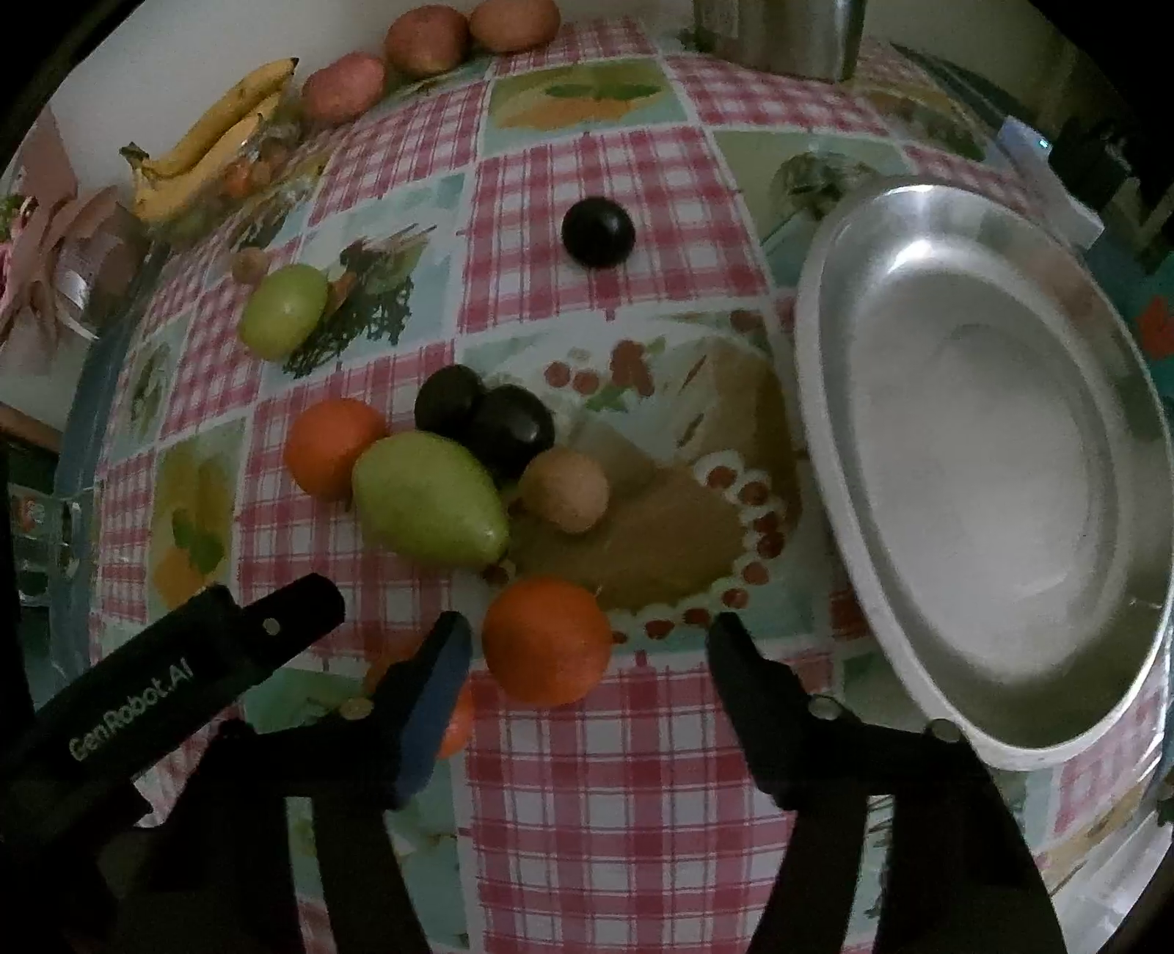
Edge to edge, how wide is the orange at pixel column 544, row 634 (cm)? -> 3.5 cm
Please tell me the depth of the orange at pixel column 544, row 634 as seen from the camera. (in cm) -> 11.0 cm
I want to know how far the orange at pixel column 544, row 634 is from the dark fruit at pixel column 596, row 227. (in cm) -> 13.8 cm
